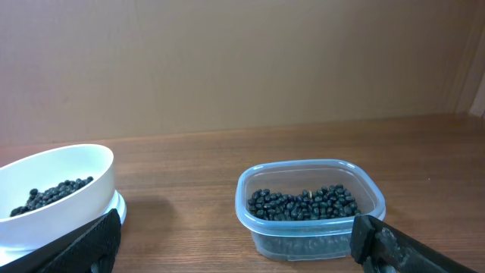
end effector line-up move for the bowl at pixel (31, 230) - 21.7 centimetres to the left, then 12.3 centimetres down.
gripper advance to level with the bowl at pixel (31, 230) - 11.6 centimetres.
